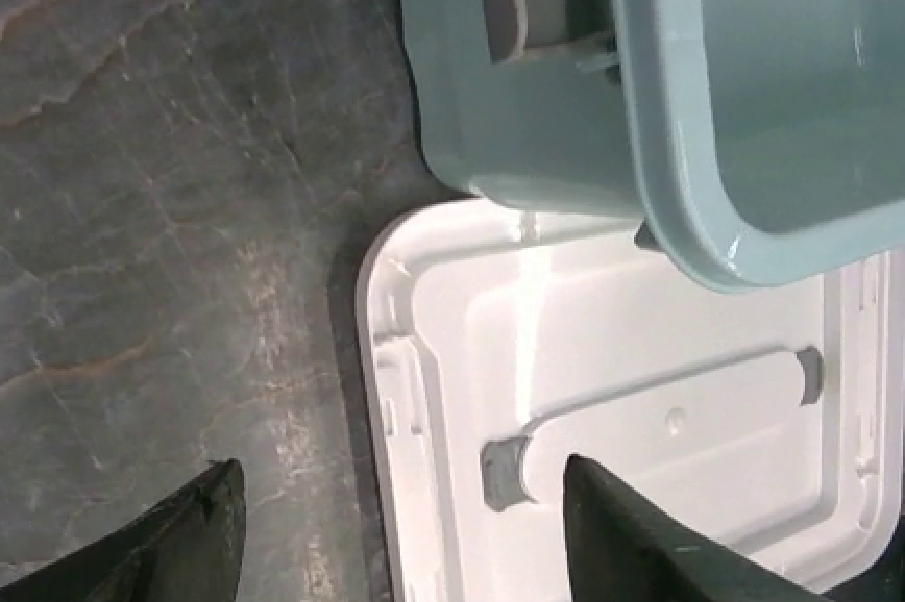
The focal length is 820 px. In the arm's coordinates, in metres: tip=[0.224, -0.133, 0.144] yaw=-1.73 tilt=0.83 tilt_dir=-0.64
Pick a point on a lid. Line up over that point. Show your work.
Lid: pixel (532, 338)
Spot straight below the gripper: (218, 379)
Error right in the picture ≈ 0.122 m
Error up in the picture ≈ 0.007 m
Picture right, in the arm's axes = (cos(yaw), sin(yaw)) = (cos(-1.73), sin(-1.73)) = (-0.159, -0.987)
Picture up, in the arm's axes = (-sin(yaw), cos(yaw)) = (0.987, -0.159)
Move = error right × picture right + error up × picture up = 0.122 × (-0.159, -0.987) + 0.007 × (0.987, -0.159) = (-0.012, -0.122) m
New position = tip + move = (0.224, -0.133) + (-0.012, -0.122) = (0.212, -0.255) m
Distance to move = √((-0.012)² + (-0.122)²) = 0.123 m
Lined up before the move (within 0.02 m)? 0.123 ≥ 0.02, so no
